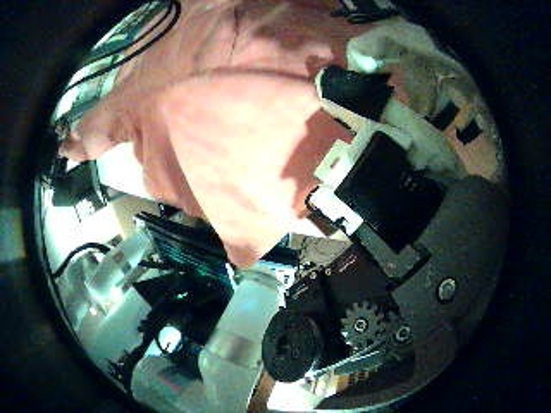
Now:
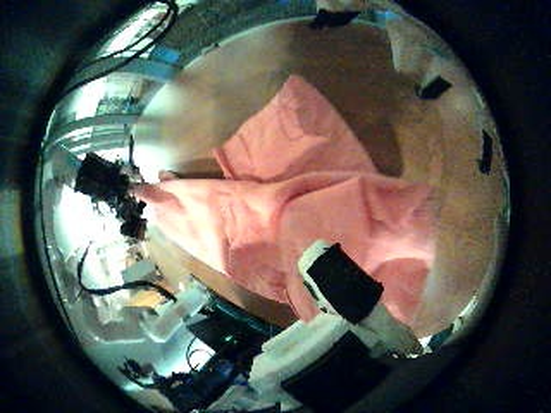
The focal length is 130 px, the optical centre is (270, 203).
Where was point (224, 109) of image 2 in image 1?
out of view
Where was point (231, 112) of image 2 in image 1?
out of view
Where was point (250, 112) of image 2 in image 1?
out of view
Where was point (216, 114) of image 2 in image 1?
out of view
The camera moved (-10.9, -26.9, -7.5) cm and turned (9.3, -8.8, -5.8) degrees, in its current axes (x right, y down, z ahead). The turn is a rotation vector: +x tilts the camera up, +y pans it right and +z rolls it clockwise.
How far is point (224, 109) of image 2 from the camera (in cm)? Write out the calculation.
In image 1: out of view, so can't triangulate
Depth by eye ≈ 17.2 cm
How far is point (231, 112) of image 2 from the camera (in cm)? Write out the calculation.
In image 1: out of view, so can't triangulate
Depth by eye ≈ 16.8 cm
